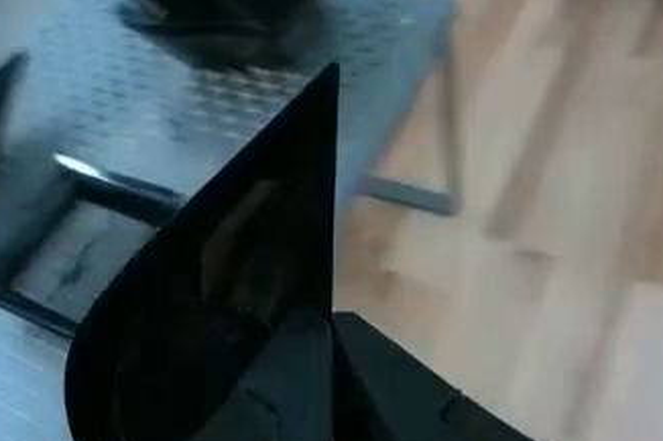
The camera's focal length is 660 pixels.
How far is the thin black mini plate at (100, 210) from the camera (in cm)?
27.2
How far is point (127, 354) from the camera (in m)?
0.125
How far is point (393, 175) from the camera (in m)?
0.463
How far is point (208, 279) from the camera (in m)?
0.125
